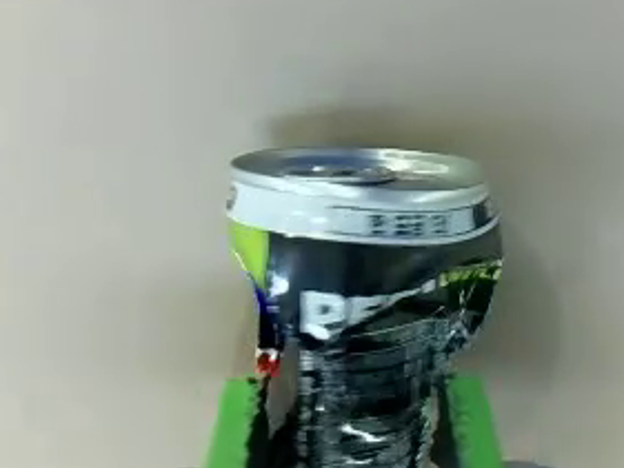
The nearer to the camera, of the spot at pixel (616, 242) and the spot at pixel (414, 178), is the spot at pixel (414, 178).
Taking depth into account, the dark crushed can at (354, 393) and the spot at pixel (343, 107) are 7.8 cm apart.
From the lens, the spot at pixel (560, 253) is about 19.6 cm away.
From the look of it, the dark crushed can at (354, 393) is 14.0 cm from the camera.
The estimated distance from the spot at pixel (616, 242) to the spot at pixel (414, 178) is 8.4 cm.
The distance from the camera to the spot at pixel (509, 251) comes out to 19.7 cm.
